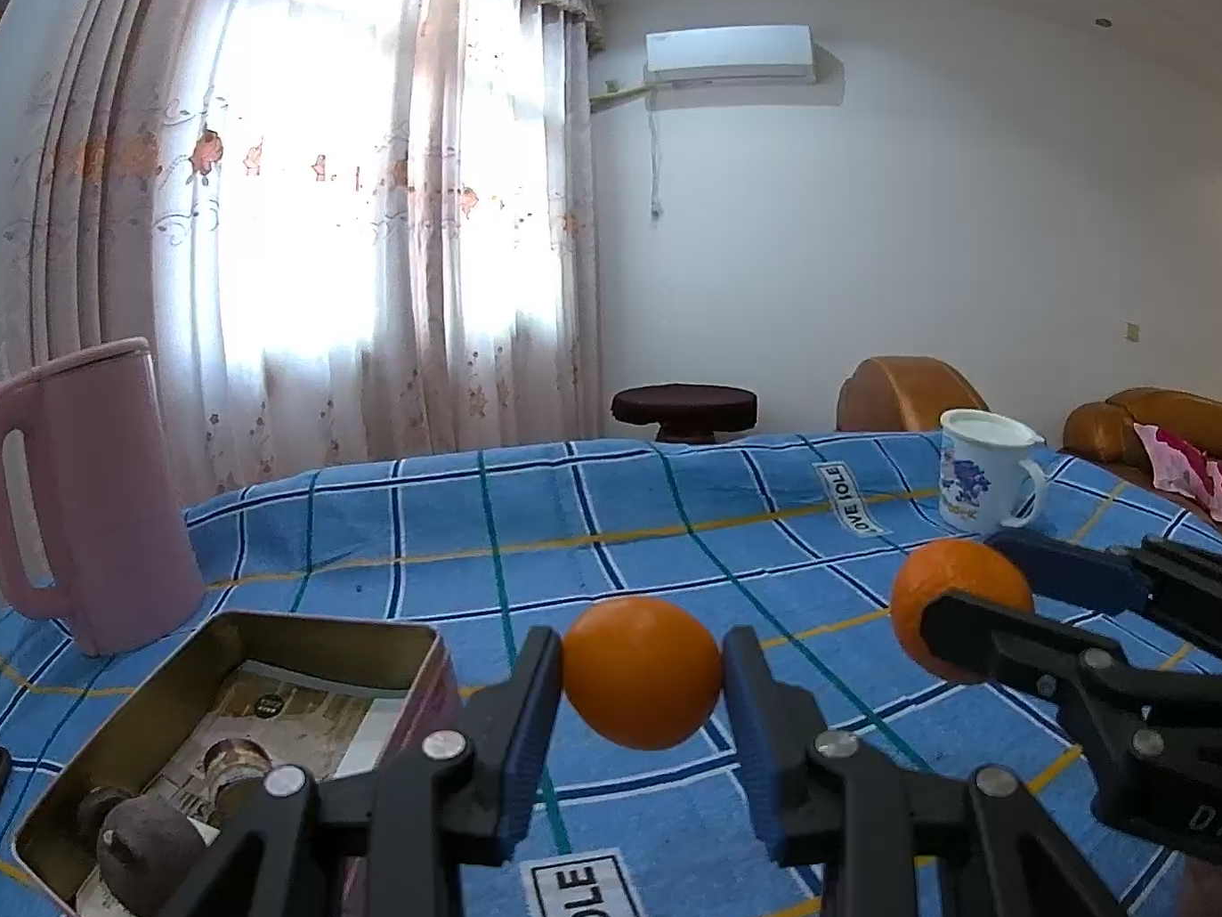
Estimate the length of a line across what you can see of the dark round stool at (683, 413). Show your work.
Physical size ≈ 58.8 cm
Edge pixels: (611, 409), (756, 417)
Size in the image = sqrt((756 - 611)^2 + (417 - 409)^2) = 145 px
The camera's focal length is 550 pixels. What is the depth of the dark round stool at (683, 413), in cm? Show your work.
Distance from the camera = focal length * physical size / size in the image = 550 * 58.8 / 145 = 223.0 cm
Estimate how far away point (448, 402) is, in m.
1.55
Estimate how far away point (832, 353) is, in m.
2.38
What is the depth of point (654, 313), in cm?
253.9
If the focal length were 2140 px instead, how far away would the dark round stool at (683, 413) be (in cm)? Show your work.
Distance from the camera = focal length * physical size / size in the image = 2140 * 58.8 / 145 = 867.8 cm
